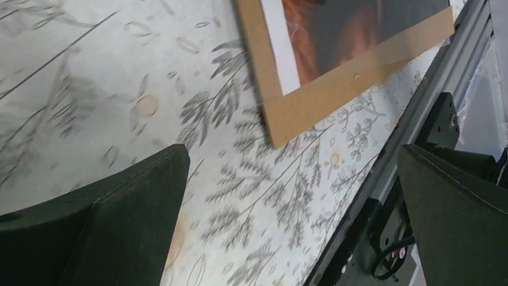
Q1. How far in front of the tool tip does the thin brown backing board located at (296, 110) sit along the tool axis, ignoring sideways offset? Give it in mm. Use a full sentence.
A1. Along where the gripper points, the separation between its tips and the thin brown backing board located at (296, 110) is 61 millimetres.

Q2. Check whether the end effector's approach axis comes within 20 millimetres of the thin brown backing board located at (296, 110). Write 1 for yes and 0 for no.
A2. 0

